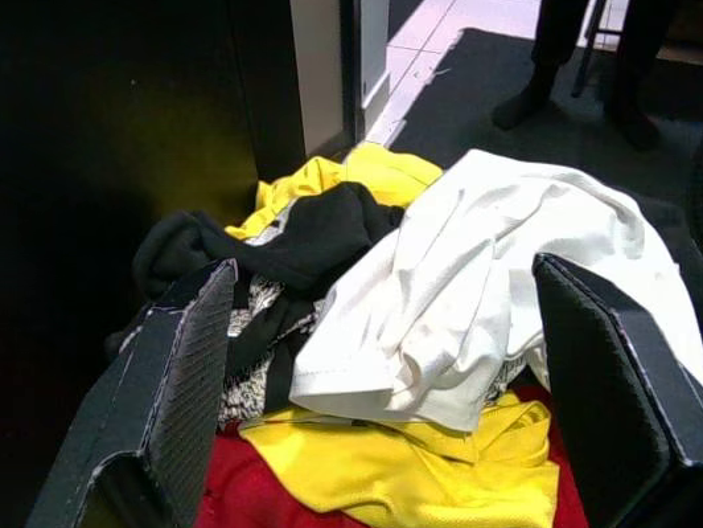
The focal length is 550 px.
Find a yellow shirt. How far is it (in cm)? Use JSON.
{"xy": [460, 500], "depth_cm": 29.0}
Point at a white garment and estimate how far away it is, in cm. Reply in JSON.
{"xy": [423, 322], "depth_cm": 26.9}
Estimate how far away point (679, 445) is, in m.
0.066
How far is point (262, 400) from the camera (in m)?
0.293
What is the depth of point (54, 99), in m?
0.268
